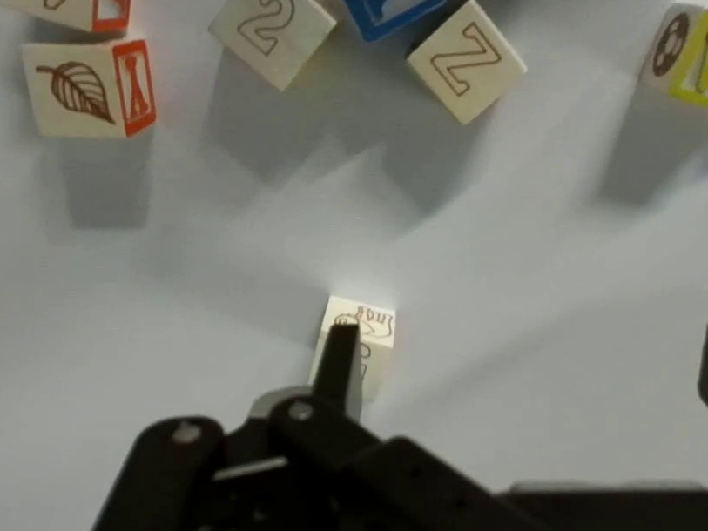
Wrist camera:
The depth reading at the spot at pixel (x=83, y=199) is 11.0 inches.
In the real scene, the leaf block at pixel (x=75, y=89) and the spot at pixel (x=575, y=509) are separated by 8.1 inches, point to point.
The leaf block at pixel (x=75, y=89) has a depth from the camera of 8.8 inches.
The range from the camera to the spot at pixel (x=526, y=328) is 11.1 inches.
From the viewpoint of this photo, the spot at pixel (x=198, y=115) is 10.2 inches away.
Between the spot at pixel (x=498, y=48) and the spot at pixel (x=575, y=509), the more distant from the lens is the spot at pixel (x=498, y=48).
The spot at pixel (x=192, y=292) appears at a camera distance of 11.5 inches.
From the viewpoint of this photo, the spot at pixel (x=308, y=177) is 10.4 inches away.
